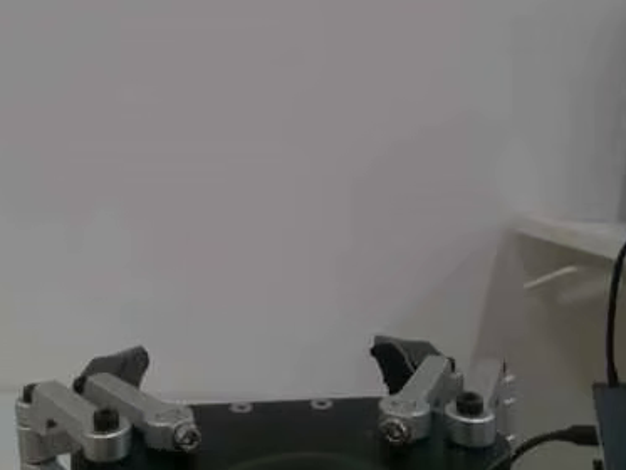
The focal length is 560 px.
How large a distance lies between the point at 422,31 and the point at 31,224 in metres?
0.427

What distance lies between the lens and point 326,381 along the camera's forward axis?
59.9cm

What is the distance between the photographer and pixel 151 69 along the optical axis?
510mm

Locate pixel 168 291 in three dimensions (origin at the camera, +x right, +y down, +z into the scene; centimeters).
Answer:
(-14.6, 5.6, 54.7)

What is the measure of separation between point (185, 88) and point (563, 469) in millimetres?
548

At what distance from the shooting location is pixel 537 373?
645 millimetres

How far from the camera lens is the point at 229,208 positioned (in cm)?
54.7

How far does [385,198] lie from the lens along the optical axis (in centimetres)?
58.0

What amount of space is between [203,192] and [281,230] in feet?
0.284

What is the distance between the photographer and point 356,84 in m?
0.555

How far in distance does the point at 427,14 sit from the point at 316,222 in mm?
231

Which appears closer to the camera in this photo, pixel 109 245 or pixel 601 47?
pixel 109 245

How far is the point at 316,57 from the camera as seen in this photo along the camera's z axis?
54.2 cm

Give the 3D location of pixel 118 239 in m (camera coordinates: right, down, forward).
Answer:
(-0.192, 0.004, 0.528)

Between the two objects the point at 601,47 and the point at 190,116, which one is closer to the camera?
the point at 190,116

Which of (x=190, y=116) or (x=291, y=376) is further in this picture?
(x=291, y=376)

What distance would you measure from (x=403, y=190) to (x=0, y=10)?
1.394ft

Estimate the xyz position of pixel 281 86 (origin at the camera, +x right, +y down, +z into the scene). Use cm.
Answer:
(-3.2, -14.4, 53.9)

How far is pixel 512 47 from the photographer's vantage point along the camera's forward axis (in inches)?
22.97

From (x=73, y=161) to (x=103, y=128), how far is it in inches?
1.72

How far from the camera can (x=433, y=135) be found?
1.903 feet
